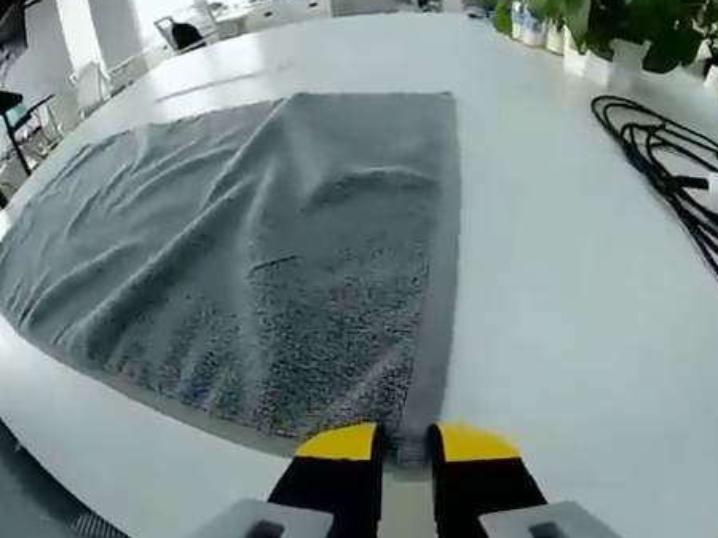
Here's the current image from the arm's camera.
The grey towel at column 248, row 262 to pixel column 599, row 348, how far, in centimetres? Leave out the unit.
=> 19.1
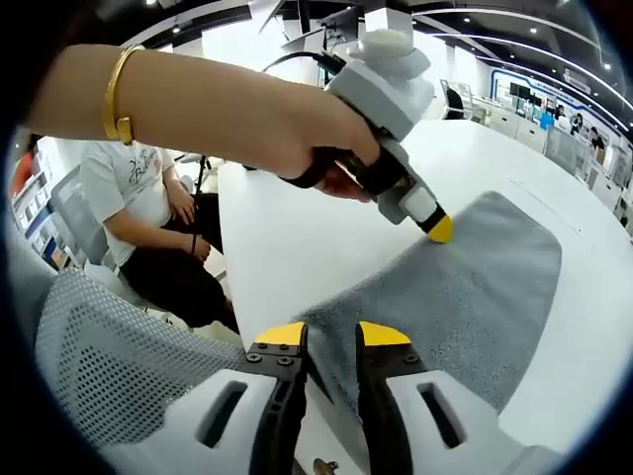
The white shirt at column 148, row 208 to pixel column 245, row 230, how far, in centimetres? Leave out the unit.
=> 55.4
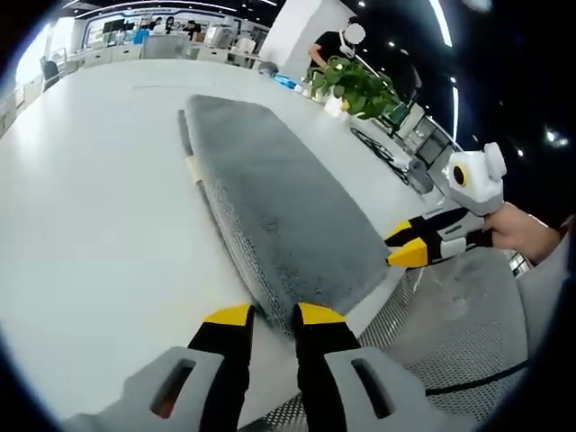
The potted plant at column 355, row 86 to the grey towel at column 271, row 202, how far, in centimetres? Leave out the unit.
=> 70.1
